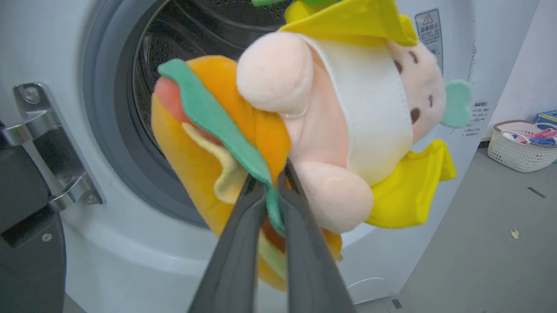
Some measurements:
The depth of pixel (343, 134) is 10.0 cm.
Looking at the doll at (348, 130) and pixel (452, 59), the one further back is pixel (452, 59).
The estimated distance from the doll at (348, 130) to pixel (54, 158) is 28.5 cm.
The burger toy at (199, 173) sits 10.7 cm from the camera.
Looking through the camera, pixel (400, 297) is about 51.0 cm away.
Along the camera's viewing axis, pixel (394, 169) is 11.4 cm out.
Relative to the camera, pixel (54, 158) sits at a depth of 21.1 cm.
